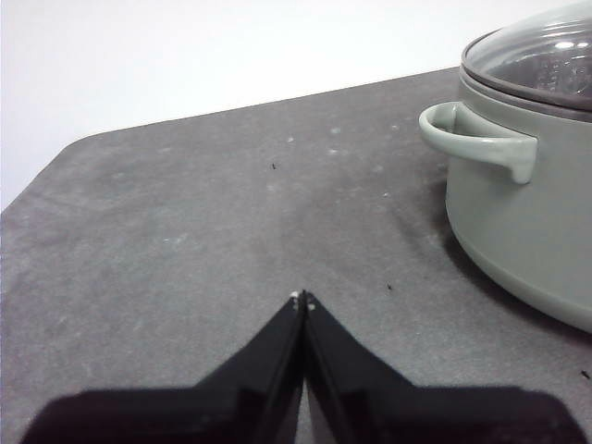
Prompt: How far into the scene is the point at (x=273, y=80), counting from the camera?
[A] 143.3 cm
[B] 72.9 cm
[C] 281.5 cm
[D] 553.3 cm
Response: B

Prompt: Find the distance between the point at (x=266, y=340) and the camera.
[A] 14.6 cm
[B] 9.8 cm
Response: B

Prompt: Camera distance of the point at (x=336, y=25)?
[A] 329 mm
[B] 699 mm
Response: B

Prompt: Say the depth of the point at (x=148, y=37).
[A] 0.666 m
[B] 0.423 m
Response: A

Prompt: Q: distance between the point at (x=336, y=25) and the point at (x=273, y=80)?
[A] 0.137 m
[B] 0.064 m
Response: A

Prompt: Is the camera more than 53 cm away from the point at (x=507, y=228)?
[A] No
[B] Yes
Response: A

